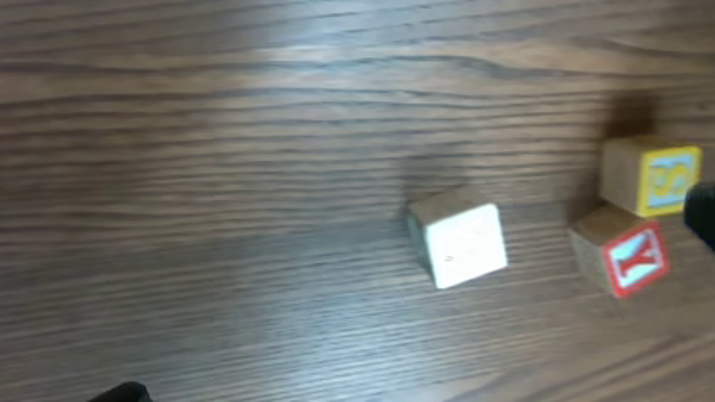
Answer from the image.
From where this photo was taken, how far away is the spot at (x=90, y=82)? [centimetres] No need to be exact.

It's about 21 centimeters away.

what is distance of the spot at (x=486, y=82) to the camera
[centimetres] No need to be exact.

Approximately 23 centimeters.

How far is the spot at (x=14, y=129) from where the picture was taken? [centimetres] No need to be exact.

I'd estimate 21 centimeters.

Measured from the camera, is the spot at (x=90, y=255) farther than the spot at (x=590, y=326)?

no

Taking 50 centimeters as the threshold, is the spot at (x=666, y=358) beyond it from the camera?

no

How far away from the viewer does the spot at (x=476, y=360) sit? [centimetres] No need to be exact.

Estimated at 27 centimeters.

